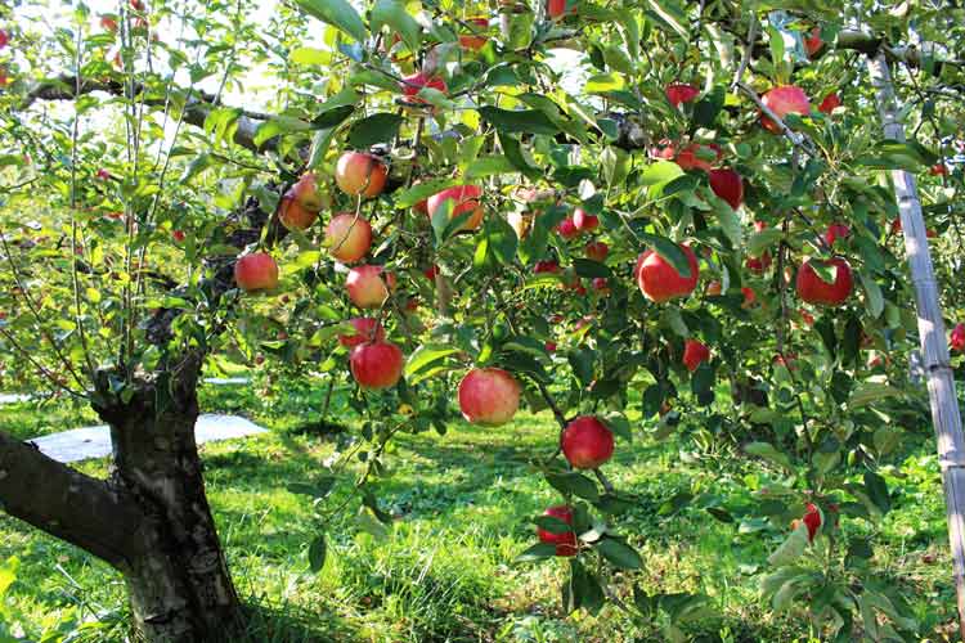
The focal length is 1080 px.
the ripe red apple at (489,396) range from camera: 1.6 m.
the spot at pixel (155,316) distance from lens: 2.6 m.
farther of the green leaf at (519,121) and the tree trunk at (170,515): The tree trunk.
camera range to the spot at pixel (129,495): 2.5 m.
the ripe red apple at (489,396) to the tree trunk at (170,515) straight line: 1.3 m.
